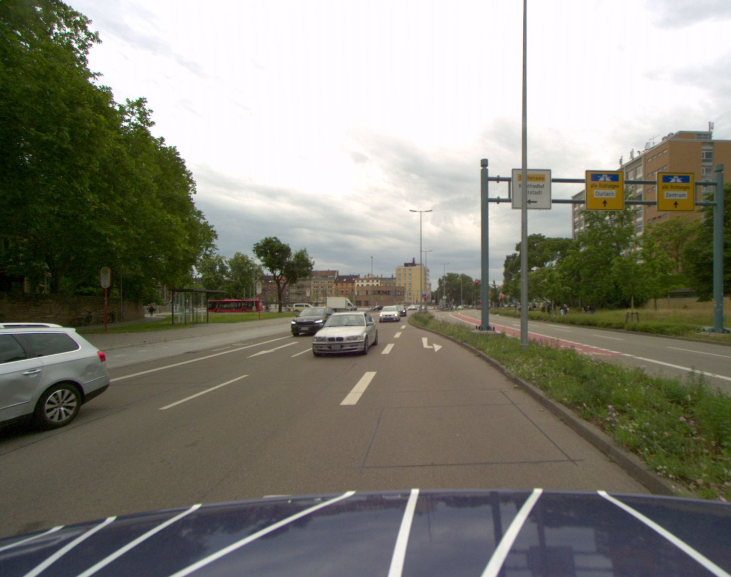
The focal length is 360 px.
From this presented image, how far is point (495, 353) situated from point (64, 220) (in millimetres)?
24040

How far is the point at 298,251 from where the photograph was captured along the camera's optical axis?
55924 mm

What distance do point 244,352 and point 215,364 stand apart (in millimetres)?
2981

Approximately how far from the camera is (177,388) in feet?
28.9

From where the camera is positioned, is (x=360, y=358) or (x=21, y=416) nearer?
(x=21, y=416)

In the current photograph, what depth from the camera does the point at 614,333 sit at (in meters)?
20.2

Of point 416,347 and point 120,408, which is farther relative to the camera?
point 416,347

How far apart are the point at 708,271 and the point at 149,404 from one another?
36.5 m

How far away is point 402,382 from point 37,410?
5.70 metres

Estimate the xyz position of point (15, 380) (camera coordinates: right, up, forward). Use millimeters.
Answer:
(-4335, -1187, 5213)

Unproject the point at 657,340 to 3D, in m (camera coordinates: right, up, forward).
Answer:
(14.04, -2.50, 15.54)

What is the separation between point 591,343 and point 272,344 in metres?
14.4

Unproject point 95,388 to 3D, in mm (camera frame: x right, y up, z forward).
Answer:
(-4155, -1584, 6299)

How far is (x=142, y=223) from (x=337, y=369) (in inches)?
761

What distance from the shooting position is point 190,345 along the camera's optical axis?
1796cm

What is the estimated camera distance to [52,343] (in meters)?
6.03

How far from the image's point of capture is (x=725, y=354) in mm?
10651

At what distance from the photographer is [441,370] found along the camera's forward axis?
9067mm

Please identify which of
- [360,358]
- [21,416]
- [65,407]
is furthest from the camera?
[360,358]

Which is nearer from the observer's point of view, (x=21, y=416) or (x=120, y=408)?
(x=21, y=416)

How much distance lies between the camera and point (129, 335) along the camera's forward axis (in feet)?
68.5

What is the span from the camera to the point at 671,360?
31.4 ft

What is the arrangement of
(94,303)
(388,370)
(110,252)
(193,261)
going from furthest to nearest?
(193,261) → (94,303) → (110,252) → (388,370)
